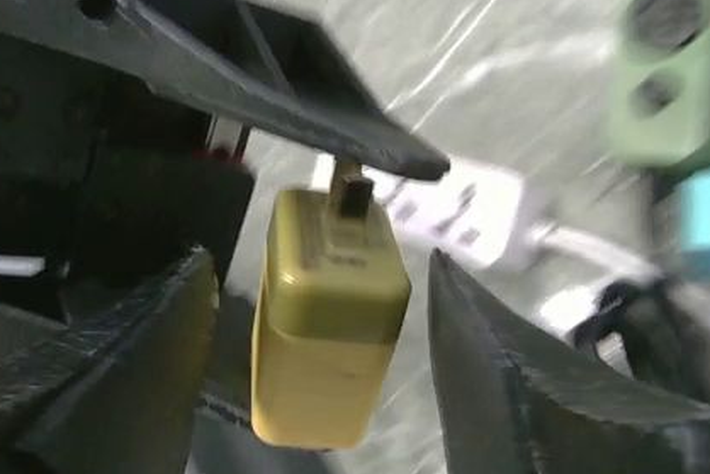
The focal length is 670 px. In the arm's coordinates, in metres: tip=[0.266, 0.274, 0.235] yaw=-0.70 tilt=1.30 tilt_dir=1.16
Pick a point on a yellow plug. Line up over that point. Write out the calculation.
Yellow plug: pixel (337, 284)
Where the gripper would land: (677, 328)
Gap right in the picture ≈ 0.019 m (measured parallel to the ground, though from here the point appears left of the landing spot)
Gap up in the picture ≈ -0.007 m (measured parallel to the ground, though from here the point appears above the landing spot)
Picture right, in the arm's axes = (cos(yaw), sin(yaw)) = (cos(-0.70), sin(-0.70)) = (0.765, -0.644)
Picture up, in the arm's axes = (-sin(yaw), cos(yaw)) = (0.644, 0.765)
Move = gap right * picture right + gap up * picture up = 0.019 * (0.765, -0.644) + (-0.007) * (0.644, 0.765) = (0.010, -0.018) m
Target = tip + move = (0.266, 0.274) + (0.010, -0.018) = (0.276, 0.256) m
Length of the move = sqrt(0.010^2 + (-0.018)^2) = 0.021 m
Lined up before the move (within 0.02 m)? 0.021 >= 0.02, so no
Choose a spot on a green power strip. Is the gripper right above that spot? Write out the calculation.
Green power strip: pixel (680, 67)
Where the gripper would land: (677, 328)
Gap right in the picture ≈ 0.023 m
Gap up in the picture ≈ 0.108 m
Picture right, in the arm's axes = (cos(yaw), sin(yaw)) = (cos(-0.70), sin(-0.70)) = (0.765, -0.644)
Picture up, in the arm's axes = (-sin(yaw), cos(yaw)) = (0.644, 0.765)
Move = gap right * picture right + gap up * picture up = 0.023 * (0.765, -0.644) + 0.108 * (0.644, 0.765) = (0.087, 0.068) m
Target = tip + move = (0.266, 0.274) + (0.087, 0.068) = (0.353, 0.342) m
Length of the move = sqrt(0.087^2 + 0.068^2) = 0.110 m
Lined up (within 0.02 m)? 0.110 >= 0.02, so no
